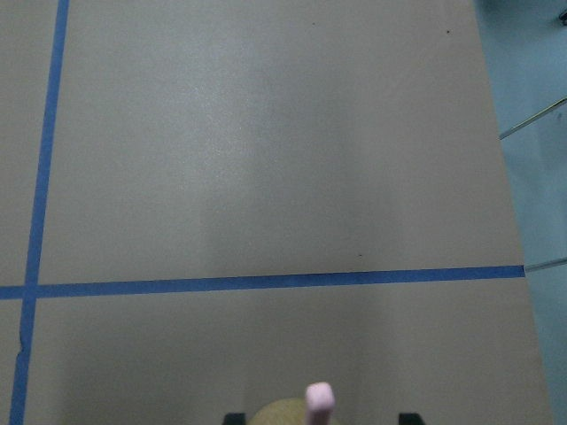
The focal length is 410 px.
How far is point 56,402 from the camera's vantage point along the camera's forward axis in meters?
0.298

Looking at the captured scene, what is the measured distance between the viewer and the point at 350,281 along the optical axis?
1.100 ft

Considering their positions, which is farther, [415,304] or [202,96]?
[202,96]

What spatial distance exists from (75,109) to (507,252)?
0.393 metres

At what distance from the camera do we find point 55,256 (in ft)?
1.062

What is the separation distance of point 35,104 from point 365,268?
0.316 m

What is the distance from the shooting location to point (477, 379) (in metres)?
0.323

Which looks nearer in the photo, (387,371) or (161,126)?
(387,371)

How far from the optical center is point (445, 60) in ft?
1.299

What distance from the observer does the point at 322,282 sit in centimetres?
33.3

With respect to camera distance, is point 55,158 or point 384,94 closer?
point 55,158

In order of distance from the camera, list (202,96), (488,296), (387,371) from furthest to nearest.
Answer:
(202,96) → (488,296) → (387,371)

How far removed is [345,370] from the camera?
1.042ft

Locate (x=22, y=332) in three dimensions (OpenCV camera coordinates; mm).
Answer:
(-198, 92, 308)

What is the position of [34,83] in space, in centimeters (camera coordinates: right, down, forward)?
(-22.0, -11.2, 35.9)

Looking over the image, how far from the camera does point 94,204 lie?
0.336m

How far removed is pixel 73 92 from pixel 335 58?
0.781 ft

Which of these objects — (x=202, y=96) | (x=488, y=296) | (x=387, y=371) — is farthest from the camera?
(x=202, y=96)

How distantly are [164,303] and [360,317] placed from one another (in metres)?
0.155

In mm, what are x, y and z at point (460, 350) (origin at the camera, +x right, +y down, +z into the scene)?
(141, 111, 328)

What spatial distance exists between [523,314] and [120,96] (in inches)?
15.40

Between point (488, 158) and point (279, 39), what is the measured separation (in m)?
0.223

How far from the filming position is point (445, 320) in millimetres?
333
